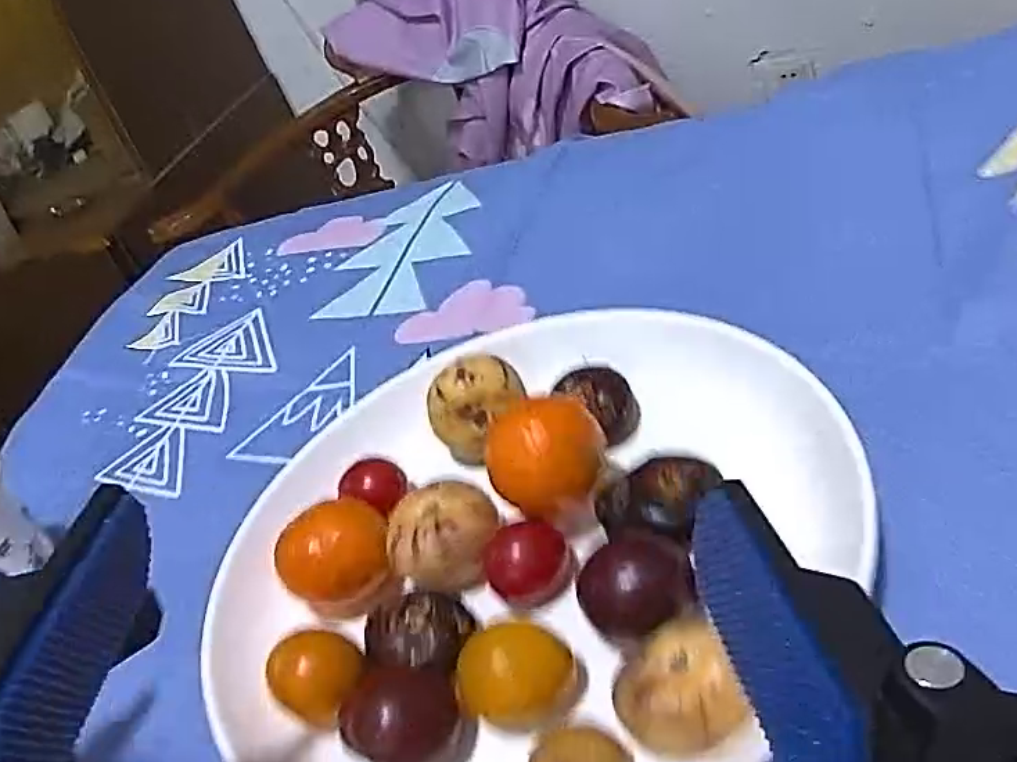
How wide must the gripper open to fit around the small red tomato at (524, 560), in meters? Approx. 0.031 meters
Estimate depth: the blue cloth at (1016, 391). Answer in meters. Approx. 0.281 meters
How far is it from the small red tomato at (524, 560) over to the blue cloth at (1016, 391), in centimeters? Approx. 21.0 centimeters
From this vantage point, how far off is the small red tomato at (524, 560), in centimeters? Approx. 28.9 centimeters
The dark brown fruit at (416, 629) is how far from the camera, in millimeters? Approx. 280 millimeters
